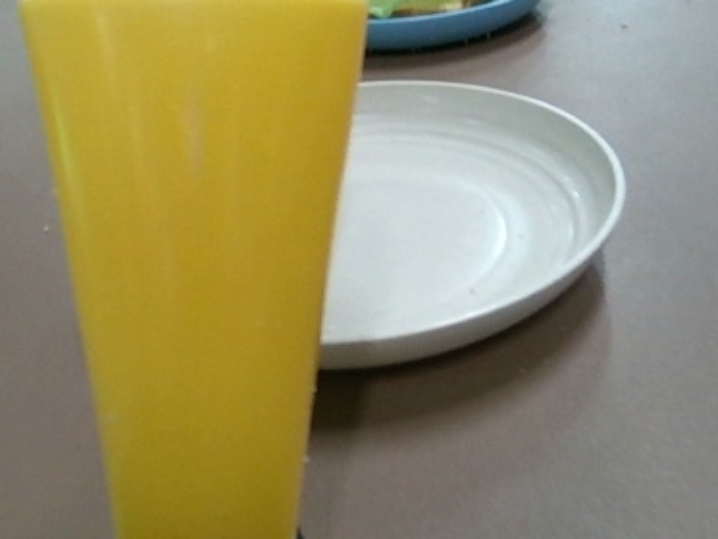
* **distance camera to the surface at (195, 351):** 7.5 centimetres
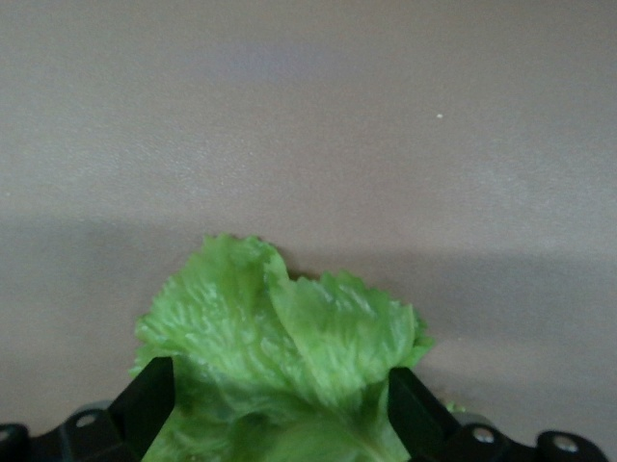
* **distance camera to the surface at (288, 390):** 13.4 centimetres
